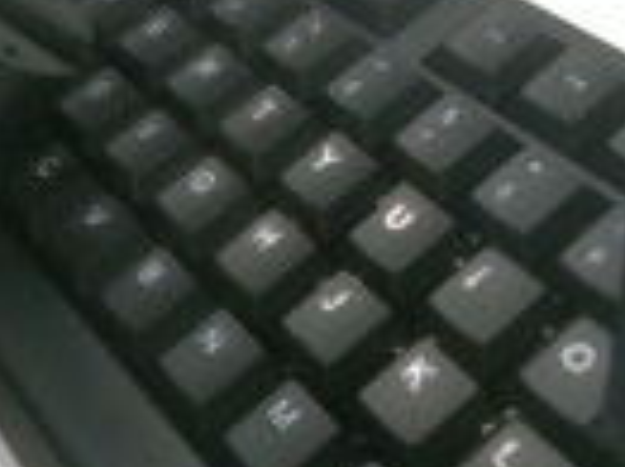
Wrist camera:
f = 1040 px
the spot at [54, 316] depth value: 0.18 m
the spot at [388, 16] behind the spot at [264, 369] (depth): 0.04 m
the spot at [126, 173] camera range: 0.20 m
